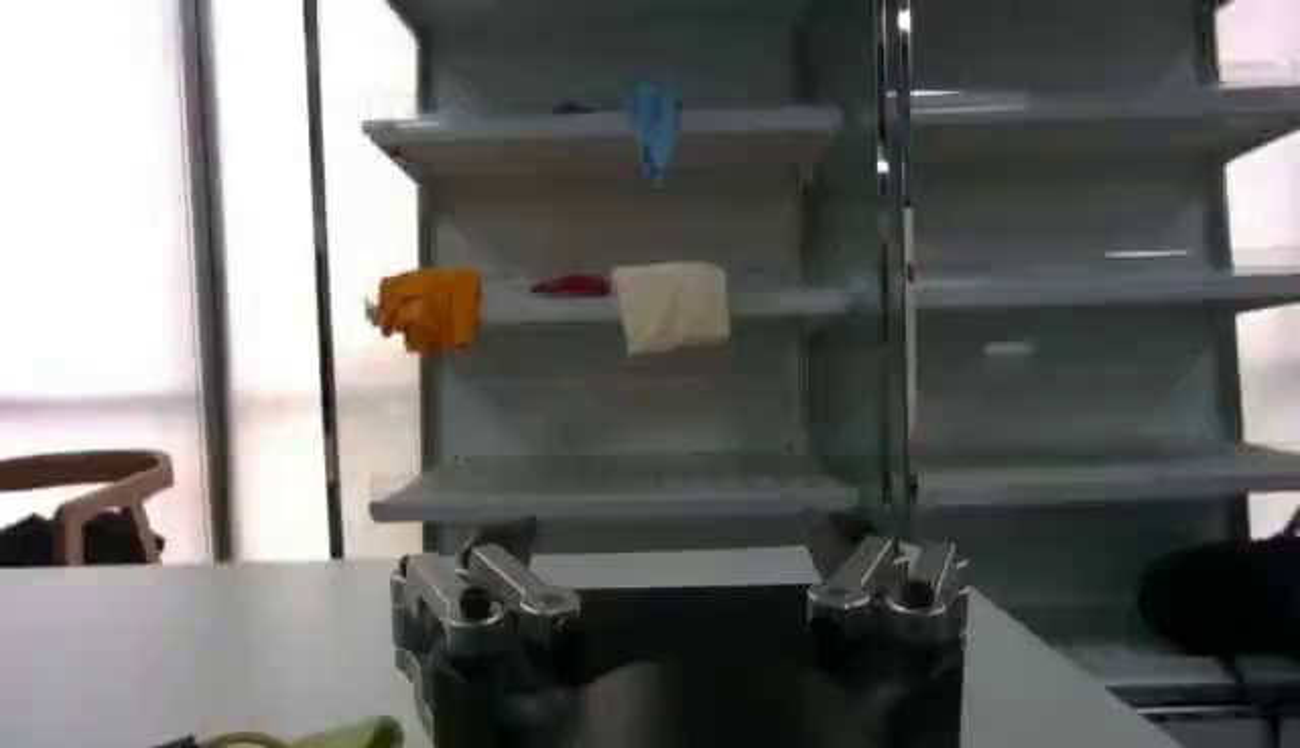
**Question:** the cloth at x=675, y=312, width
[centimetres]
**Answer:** 19.3 centimetres

